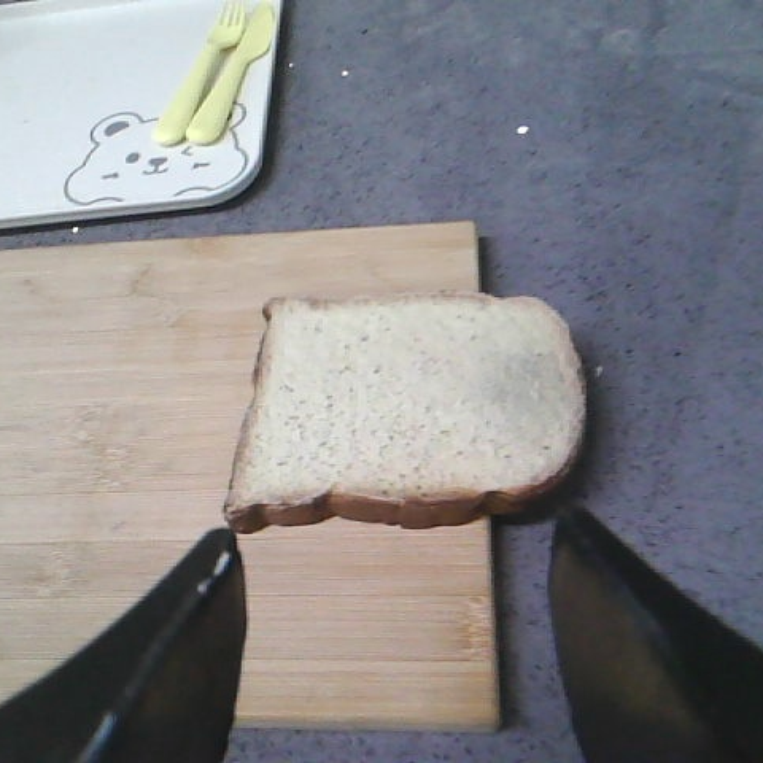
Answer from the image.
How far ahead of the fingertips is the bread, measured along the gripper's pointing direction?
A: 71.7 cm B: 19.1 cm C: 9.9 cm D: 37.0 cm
B: 19.1 cm
